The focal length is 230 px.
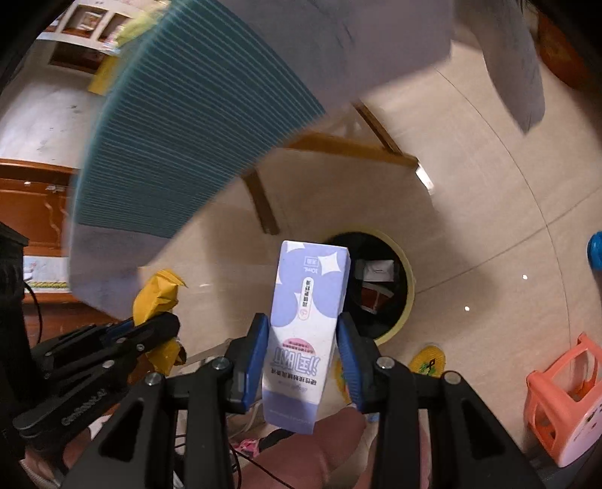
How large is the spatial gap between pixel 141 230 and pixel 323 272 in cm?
21.5

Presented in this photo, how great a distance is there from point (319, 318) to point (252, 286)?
77.9cm

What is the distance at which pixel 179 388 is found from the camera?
0.217 feet

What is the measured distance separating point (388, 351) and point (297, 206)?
547 millimetres

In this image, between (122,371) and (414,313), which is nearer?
(122,371)

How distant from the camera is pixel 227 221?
0.94 m

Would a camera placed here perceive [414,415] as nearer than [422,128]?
Yes

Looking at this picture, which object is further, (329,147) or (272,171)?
(272,171)

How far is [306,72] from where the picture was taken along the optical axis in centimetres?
11.4

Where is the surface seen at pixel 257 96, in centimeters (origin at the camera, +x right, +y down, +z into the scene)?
(-3.0, -10.9, 12.4)

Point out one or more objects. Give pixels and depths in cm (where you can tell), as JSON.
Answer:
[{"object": "orange stool", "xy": [564, 391]}, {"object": "bin", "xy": [387, 285], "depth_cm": 58.8}, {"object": "wrapper", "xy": [156, 296], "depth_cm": 13.0}]

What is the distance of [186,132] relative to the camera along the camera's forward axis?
13.0 centimetres

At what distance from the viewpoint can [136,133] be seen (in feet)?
0.36

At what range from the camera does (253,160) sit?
189mm

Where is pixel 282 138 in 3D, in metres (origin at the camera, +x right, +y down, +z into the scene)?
(-0.017, -0.101, 0.174)

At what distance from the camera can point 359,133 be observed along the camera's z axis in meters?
0.65

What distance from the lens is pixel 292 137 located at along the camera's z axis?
6.91 inches

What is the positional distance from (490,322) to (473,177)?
40.3cm
